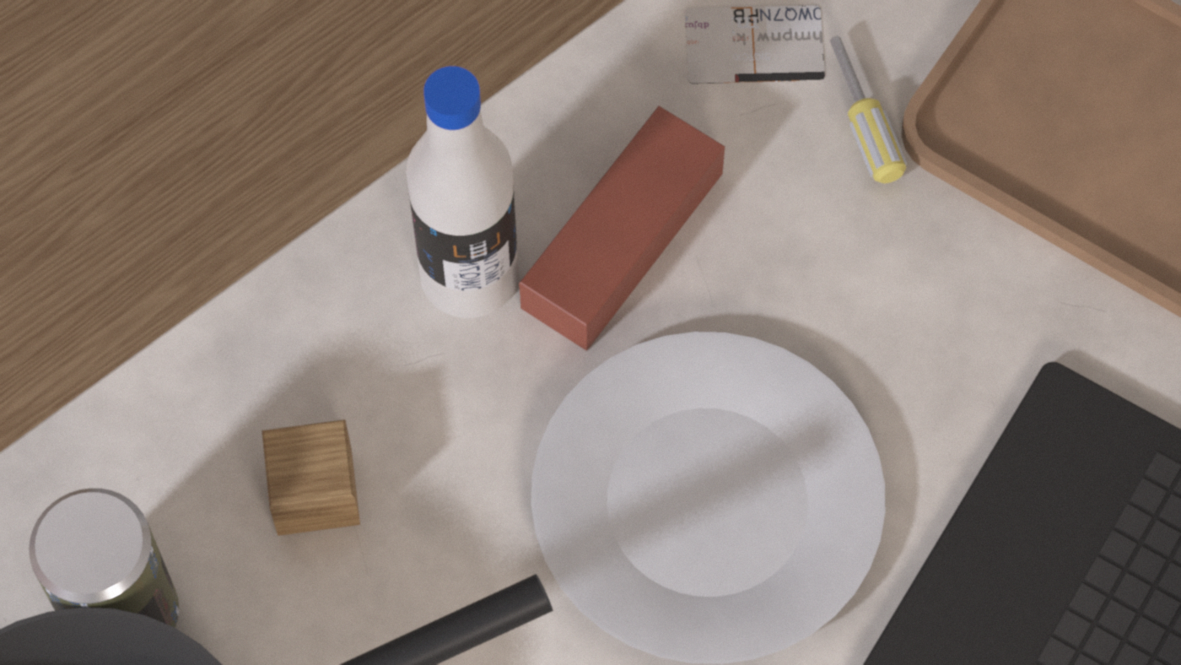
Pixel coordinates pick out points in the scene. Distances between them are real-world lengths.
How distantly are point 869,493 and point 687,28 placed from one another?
33.5cm

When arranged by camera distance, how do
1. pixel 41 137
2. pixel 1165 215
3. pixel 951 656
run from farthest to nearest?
pixel 41 137, pixel 1165 215, pixel 951 656

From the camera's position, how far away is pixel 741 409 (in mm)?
1707

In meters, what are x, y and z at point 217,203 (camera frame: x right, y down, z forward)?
(-0.332, -0.114, 2.551)

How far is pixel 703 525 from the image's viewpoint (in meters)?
1.68

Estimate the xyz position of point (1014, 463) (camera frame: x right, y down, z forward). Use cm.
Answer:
(24.9, 7.7, 168.5)

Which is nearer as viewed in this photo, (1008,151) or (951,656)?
(951,656)

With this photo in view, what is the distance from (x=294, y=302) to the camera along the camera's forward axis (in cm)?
174.1

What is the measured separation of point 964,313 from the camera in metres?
1.74

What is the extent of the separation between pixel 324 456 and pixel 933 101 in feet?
1.47

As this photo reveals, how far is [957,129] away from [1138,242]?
0.13 metres

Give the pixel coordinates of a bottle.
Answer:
(462, 202)

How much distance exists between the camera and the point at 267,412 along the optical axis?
5.617 feet

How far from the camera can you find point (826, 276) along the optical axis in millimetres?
1747

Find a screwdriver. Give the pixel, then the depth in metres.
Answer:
(870,126), 1.765 metres

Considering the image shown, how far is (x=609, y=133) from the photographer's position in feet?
5.86

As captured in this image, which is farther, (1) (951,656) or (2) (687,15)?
(2) (687,15)

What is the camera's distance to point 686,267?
1.75 m

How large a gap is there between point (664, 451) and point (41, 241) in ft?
3.29
